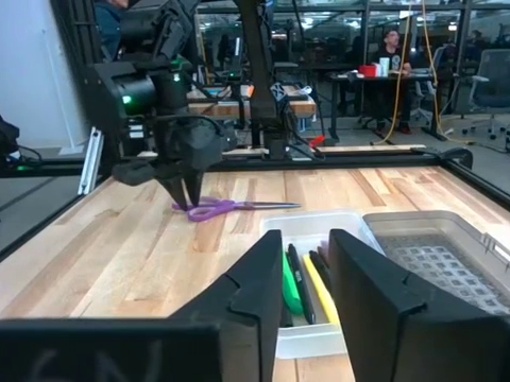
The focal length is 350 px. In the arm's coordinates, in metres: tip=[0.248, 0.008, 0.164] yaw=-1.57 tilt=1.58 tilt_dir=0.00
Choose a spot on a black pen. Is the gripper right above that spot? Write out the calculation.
Black pen: pixel (294, 260)
Going straight down, the gripper lands: below the image
Gap right in the image ~ -0.007 m
Gap up in the image ~ 0.260 m
Image right, in the arm's axes = (cos(yaw), sin(yaw)) = (cos(-1.57), sin(-1.57)) = (0.001, -1.000)
Image up, in the arm's axes = (-sin(yaw), cos(yaw)) = (1.000, 0.001)
Move = gap right * image right + gap up * image up = -0.007 * (0.001, -1.000) + 0.260 * (1.000, 0.001) = (0.260, 0.007) m
Target = tip + move = (0.248, 0.008) + (0.260, 0.007) = (0.508, 0.015) m
Length of the move = sqrt(0.260**2 + 0.007**2) = 0.260 m
Lined up (within 0.02 m)? 0.260 >= 0.02, so no
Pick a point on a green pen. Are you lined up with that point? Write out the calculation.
Green pen: pixel (294, 302)
Going straight down, the gripper lands: below the image
Gap right in the image ~ -0.009 m
Gap up in the image ~ 0.189 m
Image right, in the arm's axes = (cos(yaw), sin(yaw)) = (cos(-1.57), sin(-1.57)) = (0.001, -1.000)
Image up, in the arm's axes = (-sin(yaw), cos(yaw)) = (1.000, 0.001)
Move = gap right * image right + gap up * image up = -0.009 * (0.001, -1.000) + 0.189 * (1.000, 0.001) = (0.189, 0.009) m
Target = tip + move = (0.248, 0.008) + (0.189, 0.009) = (0.437, 0.017) m
Length of the move = sqrt(0.189**2 + 0.009**2) = 0.189 m
Lined up (within 0.02 m)? 0.189 >= 0.02, so no
